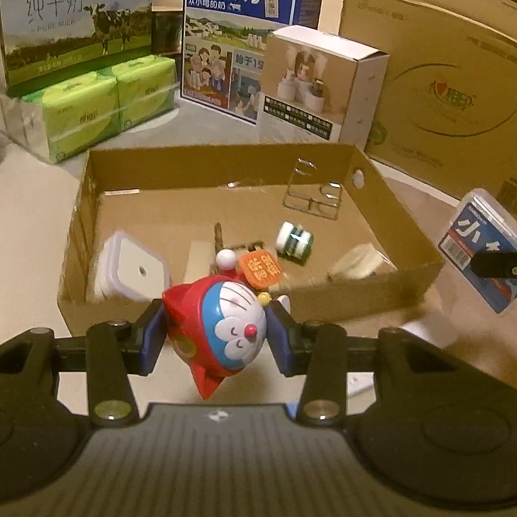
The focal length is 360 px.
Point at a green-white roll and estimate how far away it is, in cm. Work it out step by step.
Position in the image: (294, 241)
Edges: (276, 236), (311, 250)
Size in the image = √((311 − 276)² + (250 − 236)²) = 38 px
Physical size ≈ 3.8 cm
Distance = focal length × physical size / size in the image = 360 × 3.8 / 38 = 36.0 cm
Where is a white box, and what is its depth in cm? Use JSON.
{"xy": [323, 86], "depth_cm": 40.7}
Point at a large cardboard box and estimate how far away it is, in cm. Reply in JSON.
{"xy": [480, 76], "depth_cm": 36.9}
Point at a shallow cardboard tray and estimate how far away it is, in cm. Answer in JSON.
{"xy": [395, 215], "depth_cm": 36.3}
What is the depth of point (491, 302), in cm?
19.6
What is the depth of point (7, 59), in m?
0.39
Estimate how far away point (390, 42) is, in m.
0.43
